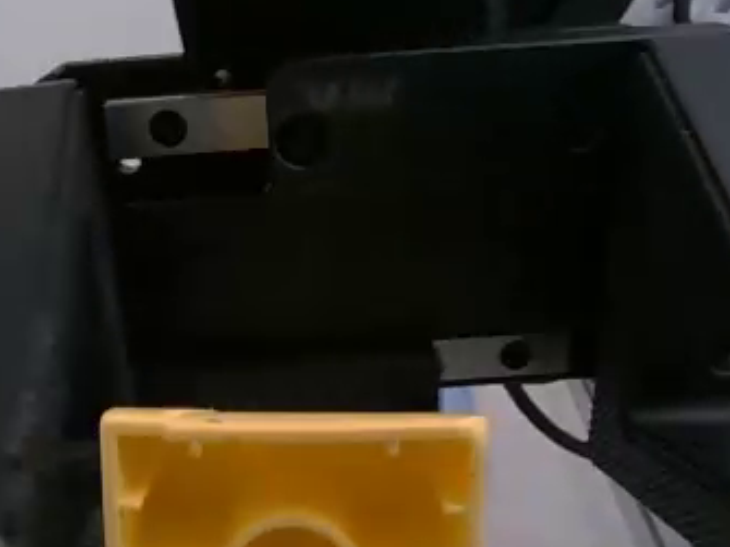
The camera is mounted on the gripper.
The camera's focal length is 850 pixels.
how far the surface at 3,454 from the surface at 495,88
Report lengths in centimetres.
8.4 cm.

I want to know how far the surface at 249,539 is from the camera. Report lengths in centimetres.
7.2 cm.

Range to the surface at 245,271 (centimetres)?
13.4 cm.

The surface at 495,88 — depth (centimetres)?
12.6 cm.

Give me the depth of the surface at 317,367. Report lengths in centimetres.
14.1 cm.

Estimate the distance between the camera and the surface at 3,454. Report lengths in centimetres.
7.2 cm.

What's the range from the camera to the surface at 687,447 (centimetres)?
11.4 cm.

What's the distance from my viewpoint to the surface at 116,208 (centimetres)?
12.9 cm.

